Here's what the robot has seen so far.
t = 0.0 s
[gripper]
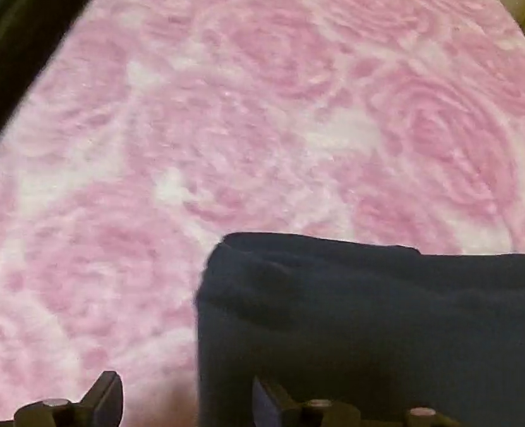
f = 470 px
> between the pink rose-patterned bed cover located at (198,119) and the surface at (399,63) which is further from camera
The surface at (399,63) is further away.
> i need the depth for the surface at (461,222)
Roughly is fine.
That's 28 centimetres.
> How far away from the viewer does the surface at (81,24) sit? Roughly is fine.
Its depth is about 33 centimetres.
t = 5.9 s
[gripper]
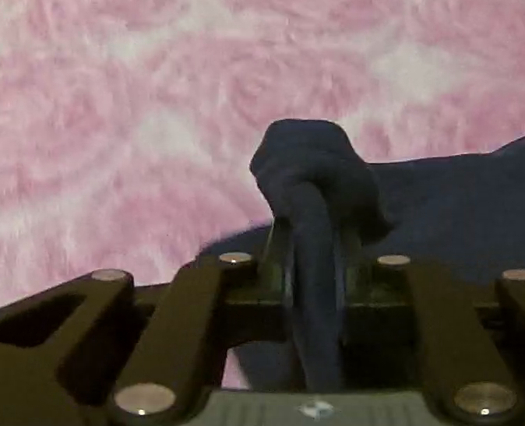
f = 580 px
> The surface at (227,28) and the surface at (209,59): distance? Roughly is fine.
Straight line: 3 centimetres.
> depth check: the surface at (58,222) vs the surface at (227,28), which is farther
The surface at (227,28) is deeper.
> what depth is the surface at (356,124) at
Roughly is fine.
Its depth is about 30 centimetres.
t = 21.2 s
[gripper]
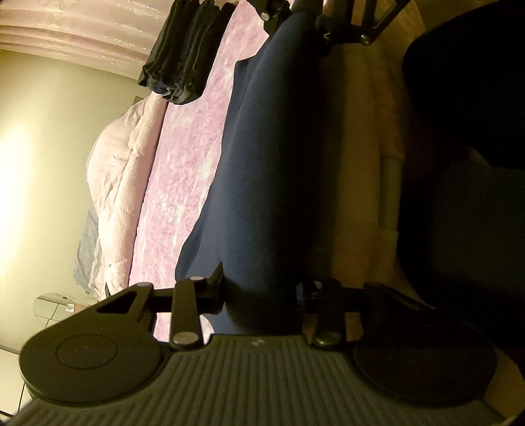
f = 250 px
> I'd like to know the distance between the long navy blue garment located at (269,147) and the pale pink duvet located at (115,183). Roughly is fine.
About 132 centimetres.
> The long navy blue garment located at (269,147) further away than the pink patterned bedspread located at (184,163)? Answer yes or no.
No
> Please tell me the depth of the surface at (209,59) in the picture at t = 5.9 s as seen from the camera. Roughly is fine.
Depth: 33 centimetres.
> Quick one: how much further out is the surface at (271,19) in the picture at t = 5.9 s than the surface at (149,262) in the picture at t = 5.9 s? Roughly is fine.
12 centimetres.
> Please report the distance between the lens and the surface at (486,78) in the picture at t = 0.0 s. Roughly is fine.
The camera is 35 centimetres from the surface at (486,78) in the picture at t = 0.0 s.
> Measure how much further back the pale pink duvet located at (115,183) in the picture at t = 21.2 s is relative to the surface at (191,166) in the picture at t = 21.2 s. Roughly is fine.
Something like 70 centimetres.
